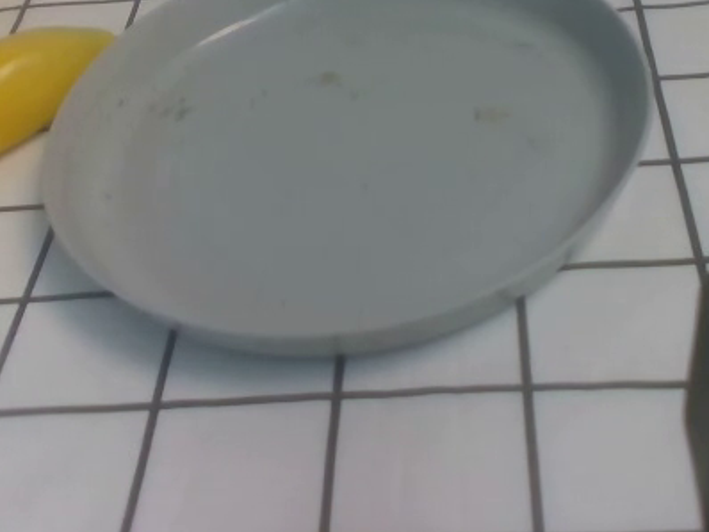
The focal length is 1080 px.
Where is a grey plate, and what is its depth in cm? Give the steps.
Position in the image: (337, 152)
Endpoints: (41, 178), (647, 118)
Apparent size = √((647 − 41)² + (178 − 118)²) = 609 px
Physical size ≈ 18.9 cm
Distance from the camera = focal length × physical size / apparent size = 1080 × 18.9 / 609 = 33.5 cm
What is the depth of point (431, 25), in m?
0.40
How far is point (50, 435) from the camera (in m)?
0.29
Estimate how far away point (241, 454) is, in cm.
27.4
